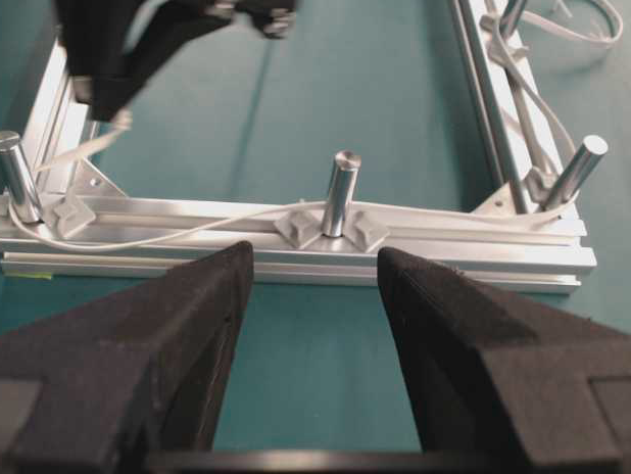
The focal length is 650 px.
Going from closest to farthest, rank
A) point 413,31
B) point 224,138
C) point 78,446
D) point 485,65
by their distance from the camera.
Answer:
point 78,446 → point 224,138 → point 485,65 → point 413,31

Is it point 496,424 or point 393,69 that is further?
point 393,69

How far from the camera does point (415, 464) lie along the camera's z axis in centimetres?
6.8

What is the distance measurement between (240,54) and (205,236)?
177mm

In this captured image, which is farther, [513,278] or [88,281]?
[513,278]

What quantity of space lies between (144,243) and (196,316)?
0.23m

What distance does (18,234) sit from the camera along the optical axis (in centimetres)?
30.9

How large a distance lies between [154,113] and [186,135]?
27 mm

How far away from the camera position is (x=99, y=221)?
1.068 feet

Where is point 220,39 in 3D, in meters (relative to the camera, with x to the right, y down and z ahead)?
(-0.068, -0.141, 0.460)

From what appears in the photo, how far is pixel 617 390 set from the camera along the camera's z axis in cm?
6.9

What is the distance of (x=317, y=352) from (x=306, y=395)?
24 millimetres

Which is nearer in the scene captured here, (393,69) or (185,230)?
(185,230)

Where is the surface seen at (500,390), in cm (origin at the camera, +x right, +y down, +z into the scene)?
(2.0, 1.7, 7.0)

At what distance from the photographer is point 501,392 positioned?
7.0 cm

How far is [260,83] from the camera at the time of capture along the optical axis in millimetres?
439

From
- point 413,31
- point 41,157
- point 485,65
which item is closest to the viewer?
point 41,157

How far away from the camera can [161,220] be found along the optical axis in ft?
1.08

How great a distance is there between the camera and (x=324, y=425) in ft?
1.00

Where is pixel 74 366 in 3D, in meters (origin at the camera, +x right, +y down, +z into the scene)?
(-0.027, 0.014, 0.072)

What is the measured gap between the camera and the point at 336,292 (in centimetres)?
35.0

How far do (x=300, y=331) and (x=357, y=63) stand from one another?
21.9 centimetres

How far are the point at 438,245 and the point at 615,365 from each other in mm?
276
